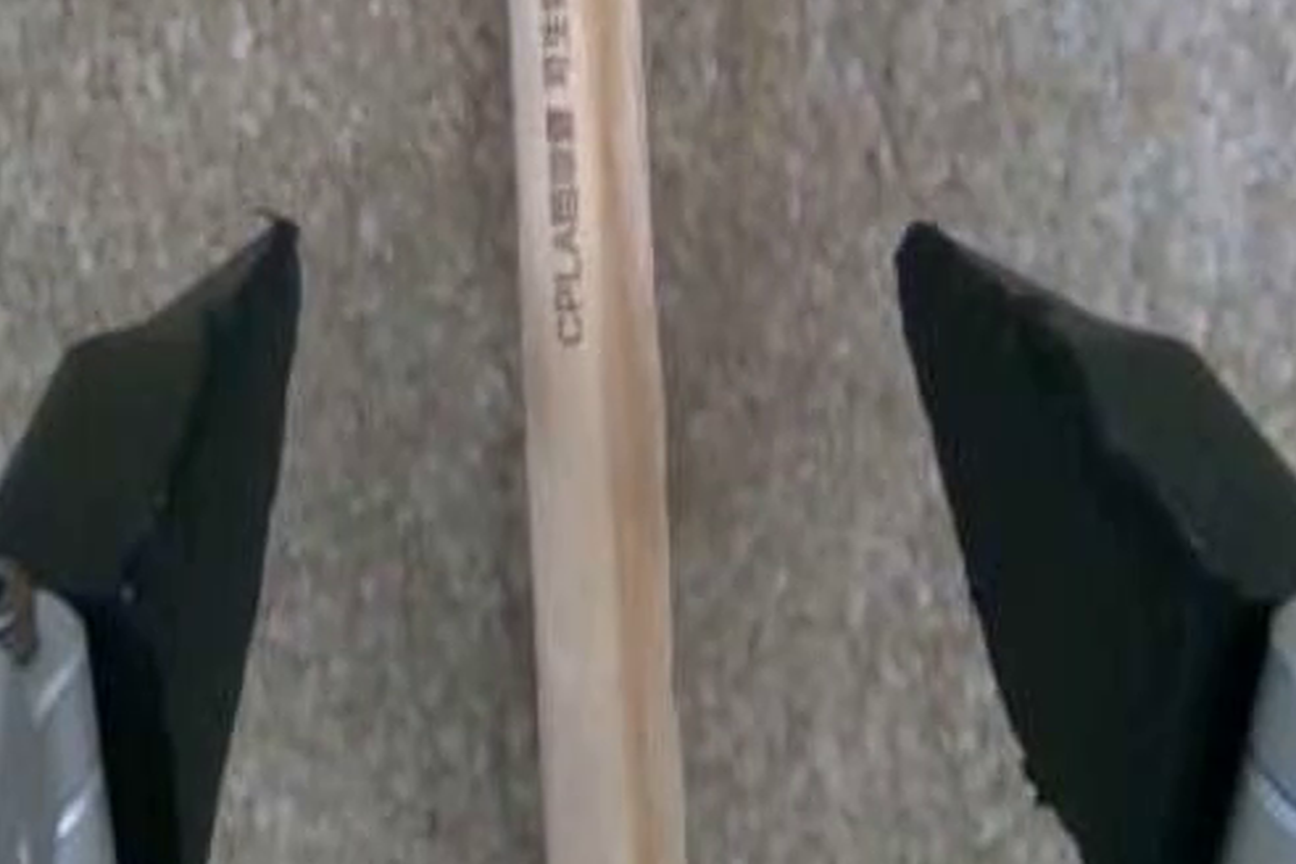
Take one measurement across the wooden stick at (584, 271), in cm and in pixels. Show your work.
True size ~ 1.4 cm
Edges: (520, 275), (654, 268)
Apparent size = sqrt((654 - 520)**2 + (275 - 268)**2) = 134 px
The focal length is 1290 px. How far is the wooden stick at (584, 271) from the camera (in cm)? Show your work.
Distance = focal length * true size / apparent size = 1290 * 1.4 / 134 = 13.5 cm
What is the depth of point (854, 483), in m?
0.152
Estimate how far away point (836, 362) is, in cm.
15.2
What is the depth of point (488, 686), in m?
0.150
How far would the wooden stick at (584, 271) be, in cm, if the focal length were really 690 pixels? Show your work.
Distance = focal length * true size / apparent size = 690 * 1.4 / 134 = 7.2 cm
